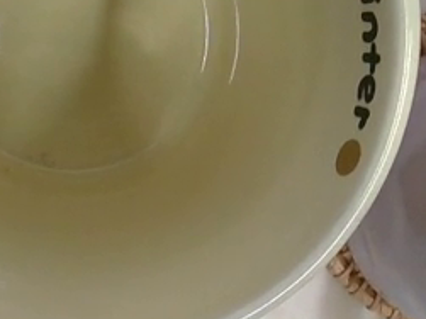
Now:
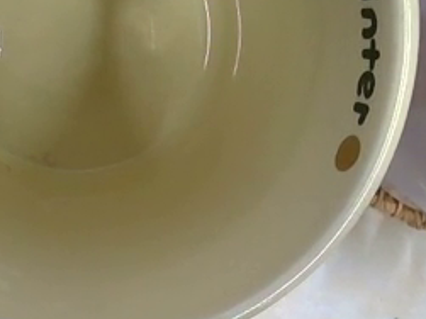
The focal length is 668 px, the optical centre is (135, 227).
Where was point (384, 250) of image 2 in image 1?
out of view
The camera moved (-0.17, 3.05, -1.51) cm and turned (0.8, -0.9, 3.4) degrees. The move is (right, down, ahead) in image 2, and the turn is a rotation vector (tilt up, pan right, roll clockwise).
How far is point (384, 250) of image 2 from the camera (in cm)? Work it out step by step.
In image 1: out of view, so can't triangulate
Depth by eye ≈ 22.7 cm
